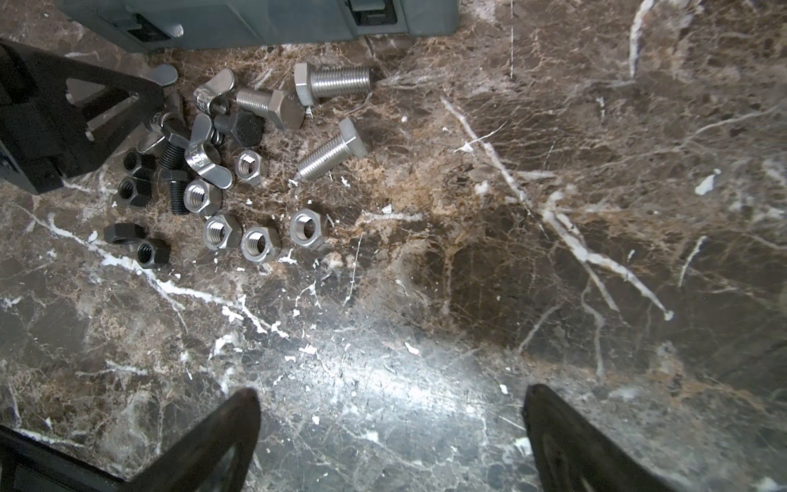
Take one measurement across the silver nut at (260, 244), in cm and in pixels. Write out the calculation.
Real span ≈ 2.9 cm
Opposite edges: (241, 244), (280, 244)
Span in the image = 280 − 241 = 39 px
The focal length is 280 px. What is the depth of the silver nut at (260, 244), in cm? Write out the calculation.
Distance = focal length × real span / span in the image = 280 × 2.9 / 39 = 20.8 cm
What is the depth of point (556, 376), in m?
0.16
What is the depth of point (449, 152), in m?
0.18
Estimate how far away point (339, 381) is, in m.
0.19
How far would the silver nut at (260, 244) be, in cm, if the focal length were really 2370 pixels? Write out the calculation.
Distance = focal length × real span / span in the image = 2370 × 2.9 / 39 = 176.2 cm
